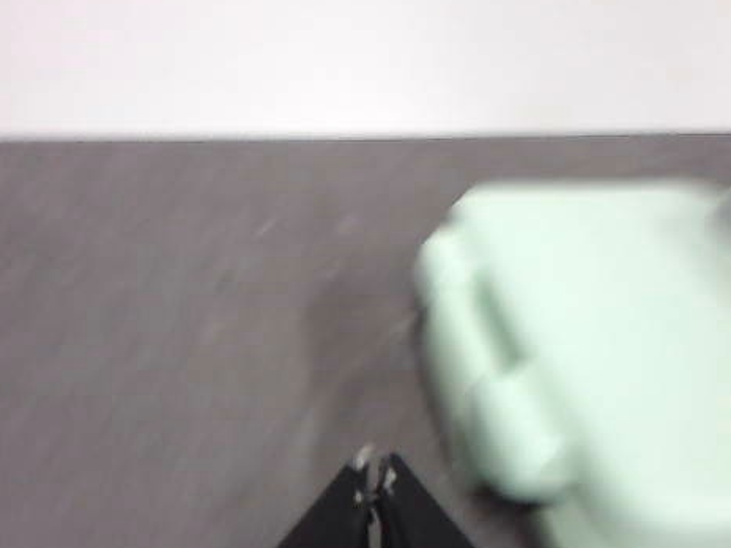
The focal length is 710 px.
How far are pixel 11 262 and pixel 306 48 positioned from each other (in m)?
0.331

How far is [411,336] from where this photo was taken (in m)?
0.441

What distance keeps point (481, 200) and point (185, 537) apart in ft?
0.775

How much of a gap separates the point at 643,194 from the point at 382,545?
365 mm

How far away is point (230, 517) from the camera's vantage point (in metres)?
0.321

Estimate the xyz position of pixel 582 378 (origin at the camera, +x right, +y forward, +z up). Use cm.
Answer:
(8.4, 27.5, -4.1)

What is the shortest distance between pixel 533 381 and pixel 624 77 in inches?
21.89

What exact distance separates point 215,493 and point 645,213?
272 millimetres

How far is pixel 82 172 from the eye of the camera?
625mm

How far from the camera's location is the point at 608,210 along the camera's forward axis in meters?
0.402

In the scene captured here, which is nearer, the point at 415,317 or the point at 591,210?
the point at 591,210

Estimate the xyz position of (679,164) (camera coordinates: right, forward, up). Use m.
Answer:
(0.297, 0.680, 0.103)

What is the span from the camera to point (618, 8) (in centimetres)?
70.3

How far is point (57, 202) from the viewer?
576 mm

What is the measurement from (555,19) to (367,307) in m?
0.398

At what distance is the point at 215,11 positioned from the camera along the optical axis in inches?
25.69

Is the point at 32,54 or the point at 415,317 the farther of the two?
the point at 32,54

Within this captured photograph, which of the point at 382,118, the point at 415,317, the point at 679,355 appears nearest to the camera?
the point at 679,355

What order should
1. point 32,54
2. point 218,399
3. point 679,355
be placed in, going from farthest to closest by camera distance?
point 32,54 → point 218,399 → point 679,355

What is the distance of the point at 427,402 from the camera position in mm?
390

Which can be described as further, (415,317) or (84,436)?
(415,317)

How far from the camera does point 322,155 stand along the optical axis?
676mm

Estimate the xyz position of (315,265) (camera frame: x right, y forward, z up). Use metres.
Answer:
(-0.035, 0.509, 0.006)
